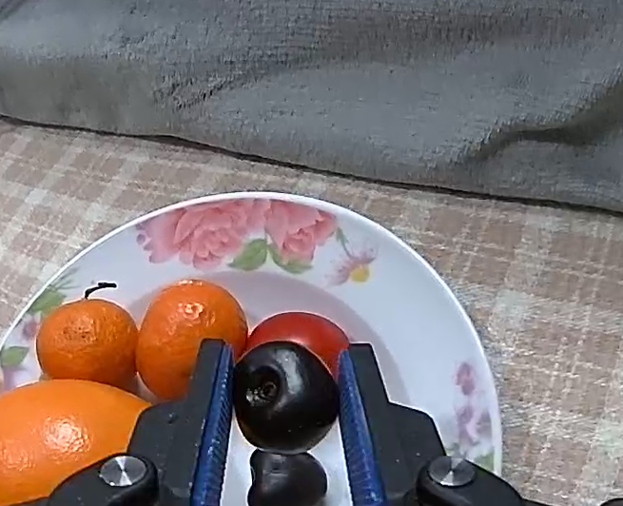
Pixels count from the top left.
- line length the surface at x=418, y=298 to the surface at x=247, y=457: 7.7cm.
- which farther the surface at x=405, y=18 vs the surface at x=418, y=298: The surface at x=405, y=18.
- direct distance the surface at x=282, y=437–the surface at x=385, y=148: 13.8cm.
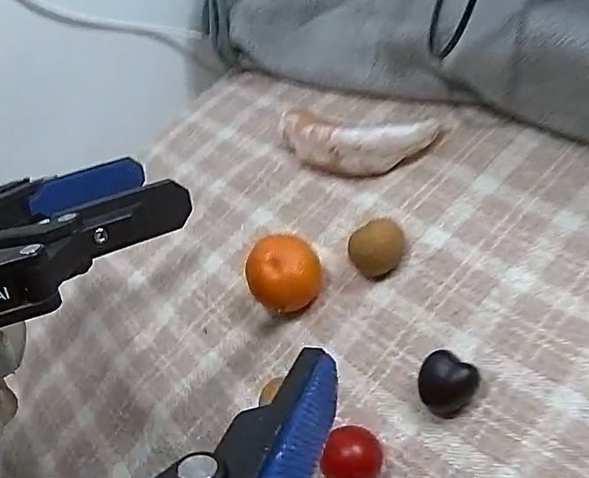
- line length the surface at x=520, y=166 to the surface at x=503, y=278: 6.8cm.
- which farther the surface at x=536, y=50 vs the surface at x=369, y=190: The surface at x=369, y=190.
- direct distance the surface at x=75, y=287–the surface at x=70, y=357: 5.6cm.
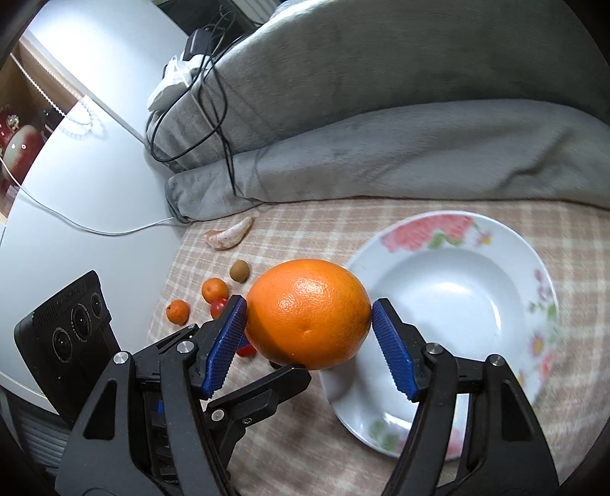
- line length the surface at x=248, y=438 to the surface at x=300, y=353: 17.5cm.
- which farther the surface at x=122, y=132 vs the surface at x=315, y=179: The surface at x=122, y=132.
- direct distance the surface at x=272, y=276–the surface at x=124, y=144: 47.9cm.
